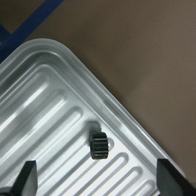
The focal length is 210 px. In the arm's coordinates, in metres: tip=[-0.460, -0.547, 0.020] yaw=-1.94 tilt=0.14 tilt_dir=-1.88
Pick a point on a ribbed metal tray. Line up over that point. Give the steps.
Ribbed metal tray: at (5, 131)
Where the gripper would land: (93, 160)
Offset right in the image: about -0.072 m
Offset up in the image: about 0.025 m
Image right, in the arm's axes = (cos(yaw), sin(yaw)) = (cos(-1.94), sin(-1.94)) = (-0.361, -0.933)
Image up, in the arm's axes = (-sin(yaw), cos(yaw)) = (0.933, -0.361)
Move = offset right * image right + offset up * image up = -0.072 * (-0.361, -0.933) + 0.025 * (0.933, -0.361) = (0.049, 0.058) m
New position = tip + move = (-0.460, -0.547) + (0.049, 0.058) = (-0.411, -0.489) m
Distance to move = sqrt(0.049^2 + 0.058^2) = 0.076 m
Lined up to begin with (within 0.02 m)? 0.076 >= 0.02, so no
